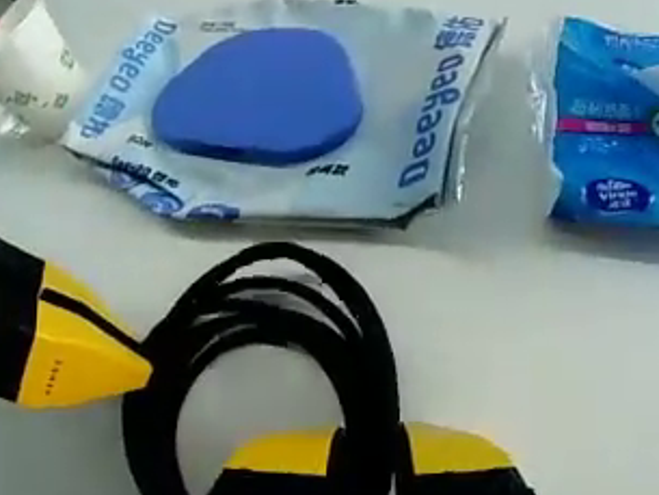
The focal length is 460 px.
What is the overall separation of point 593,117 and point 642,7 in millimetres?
117

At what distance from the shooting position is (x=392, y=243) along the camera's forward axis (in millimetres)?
165

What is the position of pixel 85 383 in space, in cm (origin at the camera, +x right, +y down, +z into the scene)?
(-7.8, 4.4, 12.6)

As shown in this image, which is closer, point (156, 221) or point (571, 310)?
point (571, 310)

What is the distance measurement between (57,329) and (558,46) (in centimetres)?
18.2

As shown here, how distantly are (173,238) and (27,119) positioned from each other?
163 millimetres

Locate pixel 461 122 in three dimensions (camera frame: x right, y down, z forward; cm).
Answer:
(4.8, -4.6, 16.0)

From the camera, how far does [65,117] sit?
0.26m

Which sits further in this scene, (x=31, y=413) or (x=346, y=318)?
(x=31, y=413)

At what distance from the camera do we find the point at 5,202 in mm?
269

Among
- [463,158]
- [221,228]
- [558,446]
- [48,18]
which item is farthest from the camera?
[48,18]

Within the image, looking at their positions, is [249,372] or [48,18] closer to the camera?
[249,372]

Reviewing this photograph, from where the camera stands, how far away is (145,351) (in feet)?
0.53

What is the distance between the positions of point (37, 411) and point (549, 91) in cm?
26.3

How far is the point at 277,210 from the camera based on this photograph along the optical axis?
0.18 m

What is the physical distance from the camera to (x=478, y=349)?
14.0 cm

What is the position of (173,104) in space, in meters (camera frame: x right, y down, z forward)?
(-0.084, -0.074, 0.226)

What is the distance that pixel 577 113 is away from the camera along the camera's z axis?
13.8 centimetres

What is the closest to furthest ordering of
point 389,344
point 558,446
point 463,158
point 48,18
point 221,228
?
1. point 558,446
2. point 389,344
3. point 463,158
4. point 221,228
5. point 48,18

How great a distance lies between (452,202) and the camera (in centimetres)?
16.3

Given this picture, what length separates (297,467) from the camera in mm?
91
